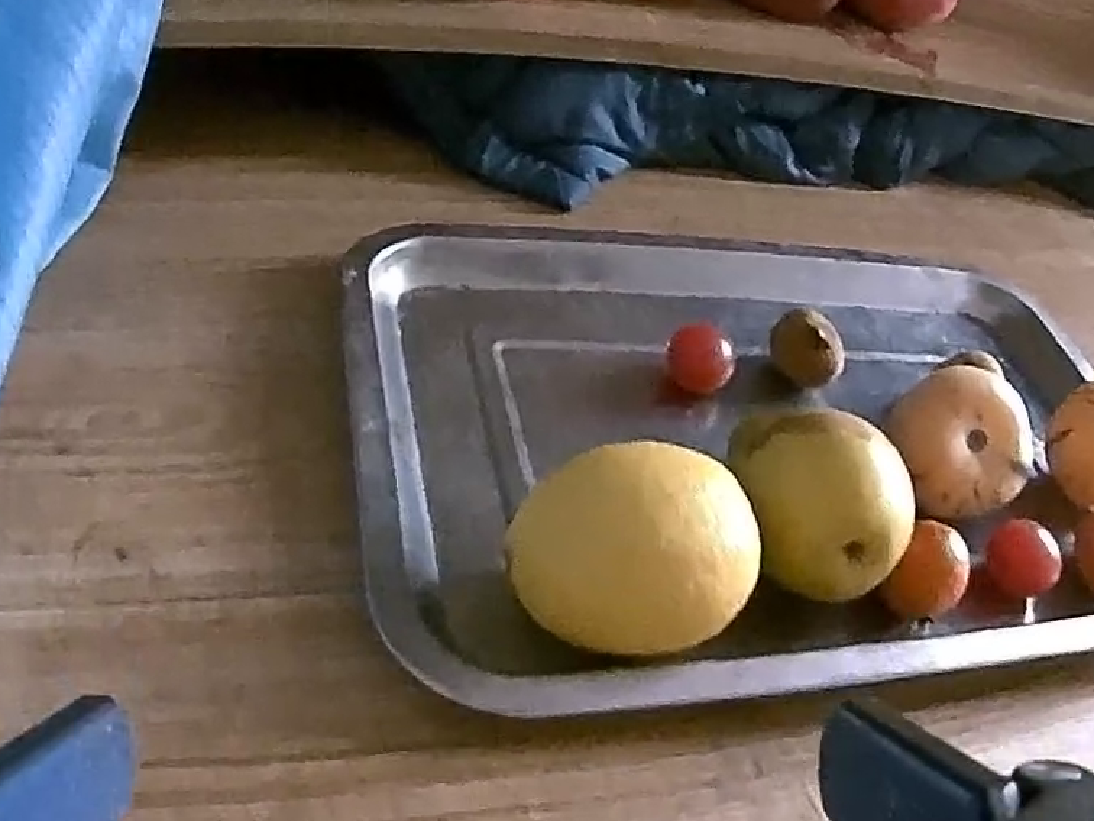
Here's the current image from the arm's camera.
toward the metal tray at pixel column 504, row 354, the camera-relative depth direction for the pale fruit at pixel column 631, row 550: farther
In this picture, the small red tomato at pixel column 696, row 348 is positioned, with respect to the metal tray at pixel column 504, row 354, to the right.
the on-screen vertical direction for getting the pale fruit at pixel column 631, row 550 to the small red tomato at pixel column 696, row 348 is up
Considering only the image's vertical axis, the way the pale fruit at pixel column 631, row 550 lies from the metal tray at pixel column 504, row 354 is down.
